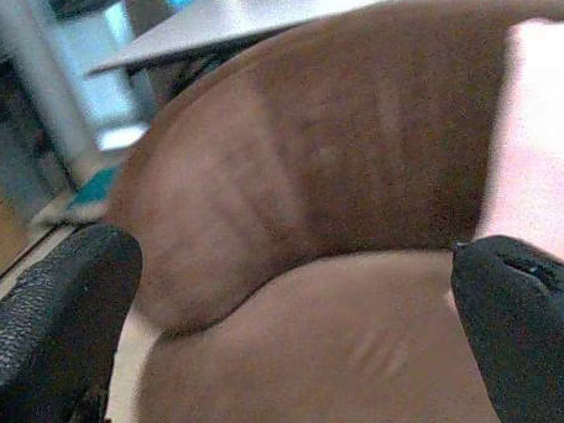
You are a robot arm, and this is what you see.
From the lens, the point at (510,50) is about 69.1 centimeters away.
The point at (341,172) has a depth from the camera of 79.4 centimeters.
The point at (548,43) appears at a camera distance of 56.5 centimeters.
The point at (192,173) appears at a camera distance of 75.2 centimeters.
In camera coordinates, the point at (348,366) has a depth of 62.8 centimeters.
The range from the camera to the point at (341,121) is 77.9 centimeters.
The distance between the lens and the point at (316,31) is 81.3 centimeters.
